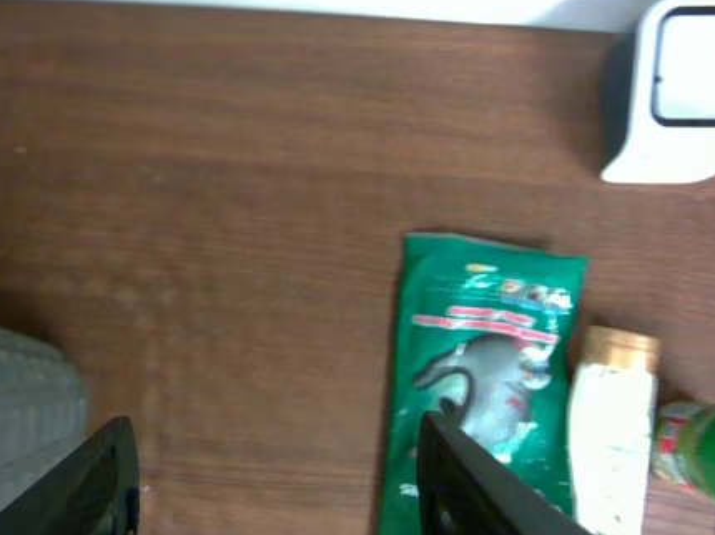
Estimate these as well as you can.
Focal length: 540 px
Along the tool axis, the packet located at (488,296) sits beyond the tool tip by 28.9 centimeters.
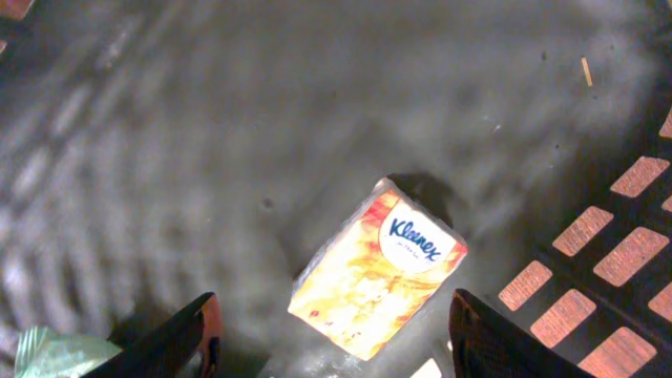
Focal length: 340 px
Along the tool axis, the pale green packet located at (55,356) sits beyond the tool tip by 2.9 centimeters.
